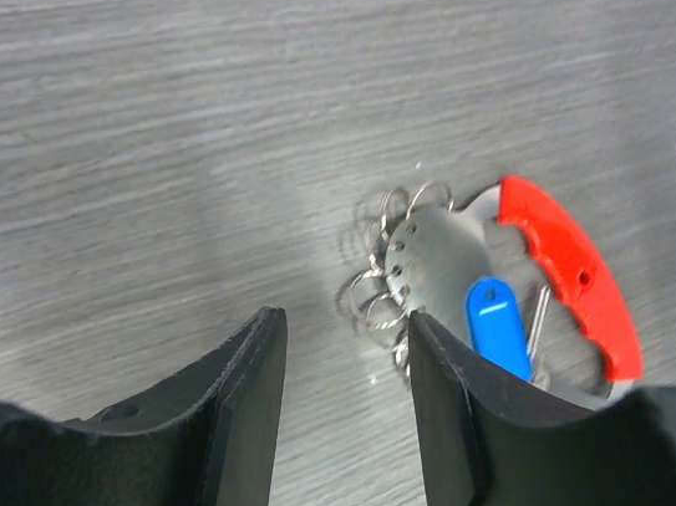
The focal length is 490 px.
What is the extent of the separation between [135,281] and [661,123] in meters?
0.247

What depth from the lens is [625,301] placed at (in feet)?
0.749

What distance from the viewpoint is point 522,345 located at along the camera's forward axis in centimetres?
19.6

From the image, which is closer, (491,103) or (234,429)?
(234,429)

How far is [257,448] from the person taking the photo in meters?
0.098

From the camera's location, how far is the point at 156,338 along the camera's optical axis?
6.43 inches

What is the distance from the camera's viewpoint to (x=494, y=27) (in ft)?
0.661

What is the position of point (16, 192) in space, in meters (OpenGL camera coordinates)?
(-0.097, 0.018, -0.150)

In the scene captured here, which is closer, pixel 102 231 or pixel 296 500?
pixel 102 231

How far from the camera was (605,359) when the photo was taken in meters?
0.224

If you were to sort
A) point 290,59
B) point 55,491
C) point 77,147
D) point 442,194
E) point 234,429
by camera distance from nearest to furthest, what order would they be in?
point 55,491 → point 234,429 → point 77,147 → point 290,59 → point 442,194

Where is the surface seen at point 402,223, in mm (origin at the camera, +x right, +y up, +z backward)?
(25, 12, -190)

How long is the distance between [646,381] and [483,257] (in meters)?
0.118

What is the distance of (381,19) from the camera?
18.5cm

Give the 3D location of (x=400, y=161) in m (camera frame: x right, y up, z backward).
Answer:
(0.024, 0.036, -0.189)

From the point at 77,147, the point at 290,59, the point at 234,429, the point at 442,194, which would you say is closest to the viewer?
the point at 234,429

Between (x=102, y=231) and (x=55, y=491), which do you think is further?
(x=102, y=231)

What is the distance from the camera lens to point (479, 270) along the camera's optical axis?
199 mm

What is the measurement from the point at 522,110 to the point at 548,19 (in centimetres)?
4.3

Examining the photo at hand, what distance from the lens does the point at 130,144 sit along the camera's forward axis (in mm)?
160

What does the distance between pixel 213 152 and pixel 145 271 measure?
4.6 centimetres

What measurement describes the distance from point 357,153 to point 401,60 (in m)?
0.041

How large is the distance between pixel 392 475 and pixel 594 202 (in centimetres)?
15.1
